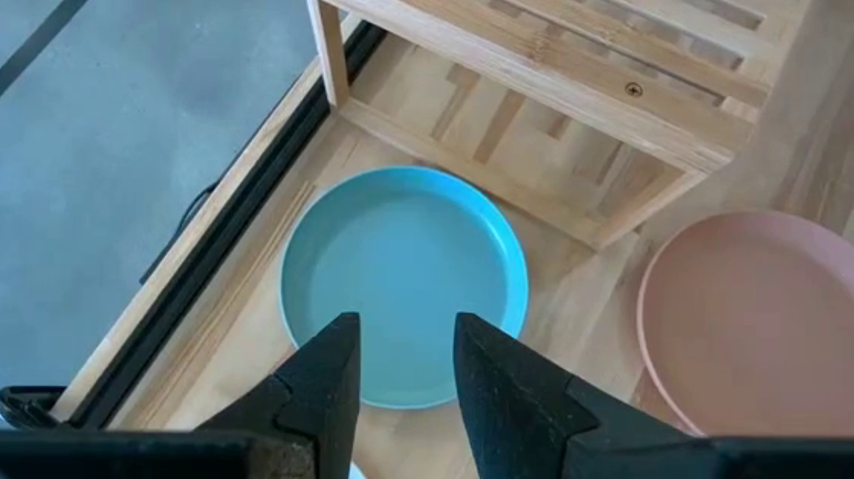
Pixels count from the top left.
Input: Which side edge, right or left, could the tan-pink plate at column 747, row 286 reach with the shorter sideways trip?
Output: right
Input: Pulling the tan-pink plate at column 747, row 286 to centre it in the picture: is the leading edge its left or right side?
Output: left
